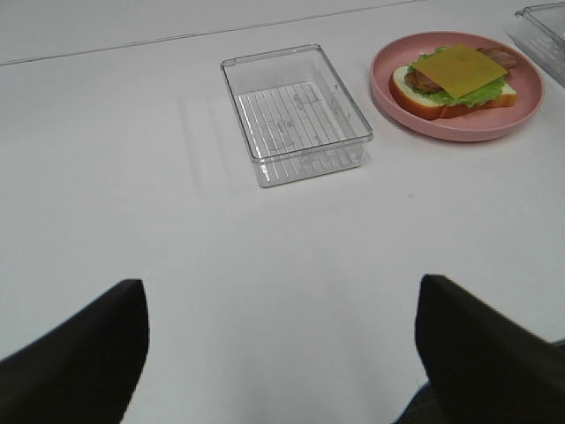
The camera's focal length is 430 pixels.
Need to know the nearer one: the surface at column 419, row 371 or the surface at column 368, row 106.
surface at column 419, row 371
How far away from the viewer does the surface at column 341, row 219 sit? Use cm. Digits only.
44.6
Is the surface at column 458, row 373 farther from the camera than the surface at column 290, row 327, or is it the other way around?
surface at column 290, row 327
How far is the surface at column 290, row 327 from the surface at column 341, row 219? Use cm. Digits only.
12.6
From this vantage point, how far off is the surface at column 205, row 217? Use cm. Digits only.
45.0
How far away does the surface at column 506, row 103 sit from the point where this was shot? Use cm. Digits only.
54.2
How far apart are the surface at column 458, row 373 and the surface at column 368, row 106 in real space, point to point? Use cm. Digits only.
49.6
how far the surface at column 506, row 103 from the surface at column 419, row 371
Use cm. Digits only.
36.0
